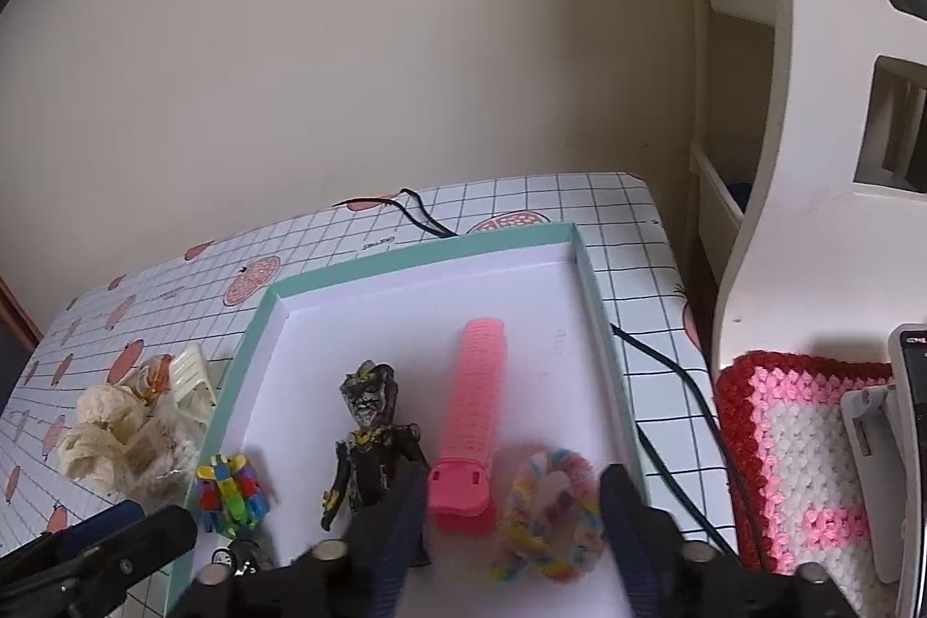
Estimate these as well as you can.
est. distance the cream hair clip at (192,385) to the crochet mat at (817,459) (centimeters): 36
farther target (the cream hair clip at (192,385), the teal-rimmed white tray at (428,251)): teal-rimmed white tray
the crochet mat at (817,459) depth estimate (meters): 0.17
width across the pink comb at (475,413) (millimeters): 24
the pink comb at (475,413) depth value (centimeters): 18
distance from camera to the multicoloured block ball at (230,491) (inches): 6
